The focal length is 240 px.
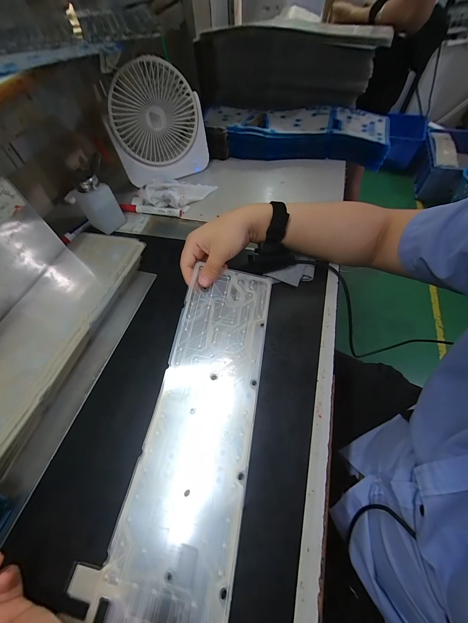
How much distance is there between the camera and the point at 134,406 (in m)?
0.60

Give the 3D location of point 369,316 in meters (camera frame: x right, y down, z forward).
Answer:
(0.774, 0.027, 1.365)

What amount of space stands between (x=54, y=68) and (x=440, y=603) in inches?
27.79

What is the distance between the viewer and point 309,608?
0.21m

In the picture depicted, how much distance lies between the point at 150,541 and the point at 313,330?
0.30 meters

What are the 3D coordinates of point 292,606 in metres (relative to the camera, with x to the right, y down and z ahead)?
(0.052, 0.260, 0.210)

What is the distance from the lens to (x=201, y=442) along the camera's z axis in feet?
0.92

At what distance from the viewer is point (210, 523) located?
0.789 ft

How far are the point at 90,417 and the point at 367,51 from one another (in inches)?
40.32

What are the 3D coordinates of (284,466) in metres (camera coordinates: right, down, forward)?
(0.055, 0.171, 0.263)

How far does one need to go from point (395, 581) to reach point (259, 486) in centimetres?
24.3

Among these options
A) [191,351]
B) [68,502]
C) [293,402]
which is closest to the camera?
[293,402]

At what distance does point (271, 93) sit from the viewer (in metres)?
0.61

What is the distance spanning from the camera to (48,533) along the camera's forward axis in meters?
0.43

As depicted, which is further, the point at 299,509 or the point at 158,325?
the point at 158,325

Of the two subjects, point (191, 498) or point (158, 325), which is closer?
point (191, 498)

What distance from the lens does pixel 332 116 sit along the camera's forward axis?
57.7 cm

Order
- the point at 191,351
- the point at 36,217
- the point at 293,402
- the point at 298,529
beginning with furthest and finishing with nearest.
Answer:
1. the point at 36,217
2. the point at 191,351
3. the point at 293,402
4. the point at 298,529

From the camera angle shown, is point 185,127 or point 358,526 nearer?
point 358,526

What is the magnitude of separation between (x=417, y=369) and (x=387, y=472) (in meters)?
1.09

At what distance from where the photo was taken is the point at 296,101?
616mm

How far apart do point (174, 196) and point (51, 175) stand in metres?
0.34

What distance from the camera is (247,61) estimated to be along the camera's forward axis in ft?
1.84
